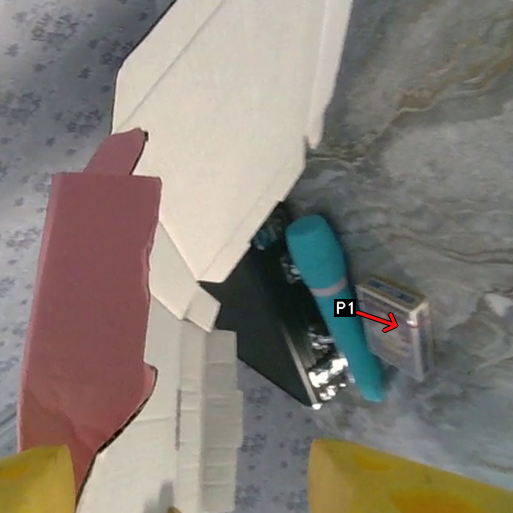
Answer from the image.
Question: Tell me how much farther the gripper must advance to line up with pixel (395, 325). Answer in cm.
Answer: The forward offset of pixel (395, 325) from the gripper's fingertips along the gripper's axis is 30.4 centimeters.

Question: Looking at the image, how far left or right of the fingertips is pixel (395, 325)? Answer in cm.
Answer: In the left-right direction, pixel (395, 325) is displaced from the claw by 18.3 centimeters right.

